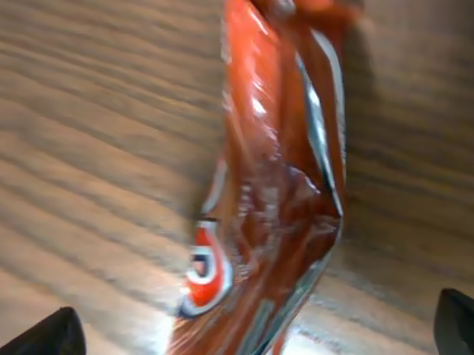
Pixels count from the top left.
Gripper needs to face the orange-red foil snack packet. What's the shift across and up/down?
7 millimetres right and 24 millimetres up

What depth would a depth sensor at the camera report for the orange-red foil snack packet?
approx. 103 millimetres

